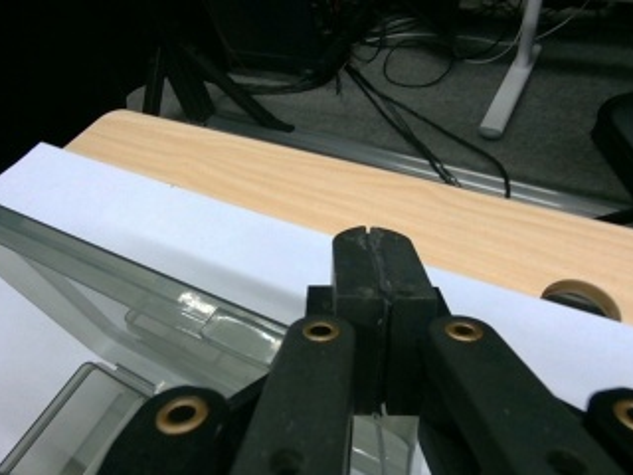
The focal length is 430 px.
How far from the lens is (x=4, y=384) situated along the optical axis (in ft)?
0.993

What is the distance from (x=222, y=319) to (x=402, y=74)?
1617 millimetres

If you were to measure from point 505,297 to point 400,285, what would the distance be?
220mm

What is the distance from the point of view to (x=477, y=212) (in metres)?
0.349

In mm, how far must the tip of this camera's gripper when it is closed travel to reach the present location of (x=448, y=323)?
40

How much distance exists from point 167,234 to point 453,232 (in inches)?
9.32

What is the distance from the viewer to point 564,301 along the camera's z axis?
0.290 metres

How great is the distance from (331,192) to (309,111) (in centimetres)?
121.0

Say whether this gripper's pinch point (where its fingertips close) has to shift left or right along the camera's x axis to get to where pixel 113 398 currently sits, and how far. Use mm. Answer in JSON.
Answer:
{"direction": "left", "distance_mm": 133}

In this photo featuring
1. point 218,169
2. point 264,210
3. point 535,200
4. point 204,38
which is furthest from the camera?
point 204,38

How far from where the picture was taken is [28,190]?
43.5 centimetres

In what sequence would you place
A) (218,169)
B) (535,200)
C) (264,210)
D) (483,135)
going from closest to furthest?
(264,210) < (218,169) < (535,200) < (483,135)

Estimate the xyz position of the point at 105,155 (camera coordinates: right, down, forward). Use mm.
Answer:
(-235, -92, 488)

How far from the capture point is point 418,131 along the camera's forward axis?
1369 mm

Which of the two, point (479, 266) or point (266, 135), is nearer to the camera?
point (479, 266)

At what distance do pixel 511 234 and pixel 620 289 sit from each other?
8.1cm

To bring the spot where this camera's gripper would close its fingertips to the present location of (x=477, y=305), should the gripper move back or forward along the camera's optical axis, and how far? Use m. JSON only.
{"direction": "forward", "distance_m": 0.163}

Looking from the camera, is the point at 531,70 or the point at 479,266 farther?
the point at 531,70

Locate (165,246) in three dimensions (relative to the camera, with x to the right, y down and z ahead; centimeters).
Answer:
(-12.4, 0.7, 35.7)

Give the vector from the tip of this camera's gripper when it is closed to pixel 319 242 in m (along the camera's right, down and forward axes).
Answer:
(-0.010, -0.003, 0.221)

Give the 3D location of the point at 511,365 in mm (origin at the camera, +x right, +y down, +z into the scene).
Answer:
(29, 19, 62)

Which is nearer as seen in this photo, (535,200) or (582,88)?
(535,200)

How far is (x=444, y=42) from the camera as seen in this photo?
5.343 ft

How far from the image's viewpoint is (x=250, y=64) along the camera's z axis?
1.587 metres

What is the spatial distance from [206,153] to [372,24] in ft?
5.225

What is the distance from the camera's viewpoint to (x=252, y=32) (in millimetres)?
1461

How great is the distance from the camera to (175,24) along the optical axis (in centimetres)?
131.3
